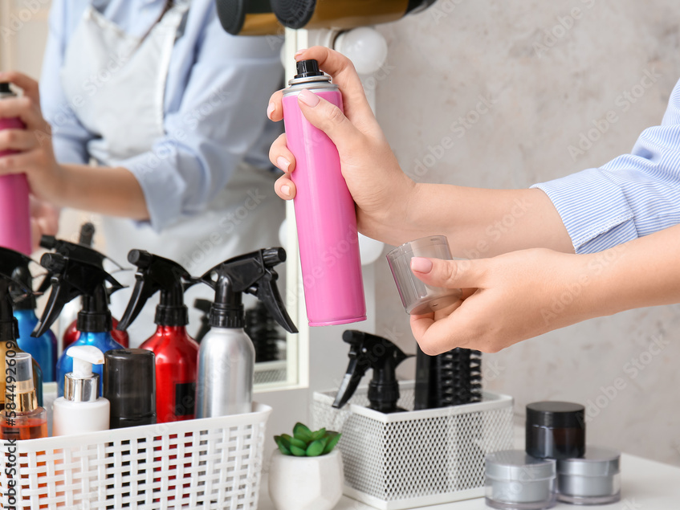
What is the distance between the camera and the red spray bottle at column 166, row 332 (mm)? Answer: About 1109mm from the camera.
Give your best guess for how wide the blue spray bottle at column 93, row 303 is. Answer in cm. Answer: About 7.2cm.
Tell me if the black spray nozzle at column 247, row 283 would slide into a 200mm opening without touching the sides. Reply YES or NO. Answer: YES
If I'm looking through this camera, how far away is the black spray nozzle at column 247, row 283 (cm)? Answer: I'd estimate 108.5cm.
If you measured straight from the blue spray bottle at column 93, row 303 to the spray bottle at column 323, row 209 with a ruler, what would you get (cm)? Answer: approx 26.1cm
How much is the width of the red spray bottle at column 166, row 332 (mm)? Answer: Approximately 64mm.
